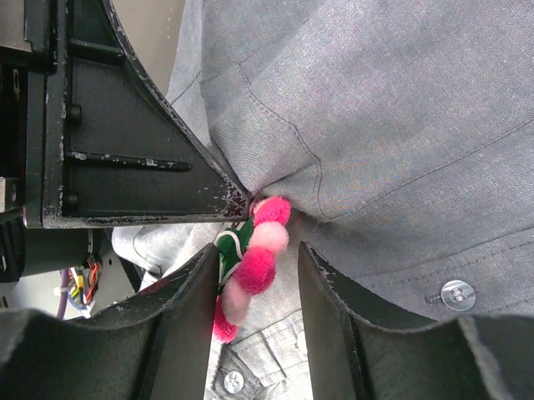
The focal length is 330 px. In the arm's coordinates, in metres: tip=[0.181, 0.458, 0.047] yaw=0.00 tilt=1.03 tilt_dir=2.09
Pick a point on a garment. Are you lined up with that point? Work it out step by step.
Garment: pixel (382, 112)
Spot straight below the gripper: (258, 247)
Gap right in the image ≈ 0.046 m
Gap up in the image ≈ 0.059 m
Image right, in the arm's axes = (cos(yaw), sin(yaw)) = (cos(0.00), sin(0.00)) = (1.000, 0.000)
Image up, in the arm's axes = (-sin(yaw), cos(yaw)) = (0.000, 1.000)
Move = gap right * image right + gap up * image up = 0.046 * (1.000, 0.000) + 0.059 * (0.000, 1.000) = (0.046, 0.059) m
New position = tip + move = (0.181, 0.458) + (0.046, 0.059) = (0.227, 0.517) m
Distance to move = sqrt(0.046^2 + 0.059^2) = 0.075 m
Lined up (within 0.02 m)? 0.075 >= 0.02, so no
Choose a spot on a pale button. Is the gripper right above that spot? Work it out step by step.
Pale button: pixel (234, 382)
Spot straight below the gripper: (258, 247)
Gap right in the image ≈ -0.042 m
Gap up in the image ≈ -0.092 m
Image right, in the arm's axes = (cos(yaw), sin(yaw)) = (cos(0.00), sin(0.00)) = (1.000, 0.000)
Image up, in the arm's axes = (-sin(yaw), cos(yaw)) = (0.000, 1.000)
Move = gap right * image right + gap up * image up = -0.042 * (1.000, 0.000) + (-0.092) * (0.000, 1.000) = (-0.042, -0.092) m
New position = tip + move = (0.181, 0.458) + (-0.042, -0.092) = (0.139, 0.366) m
Distance to move = sqrt((-0.042)^2 + (-0.092)^2) = 0.101 m
Lined up (within 0.02 m)? 0.101 >= 0.02, so no
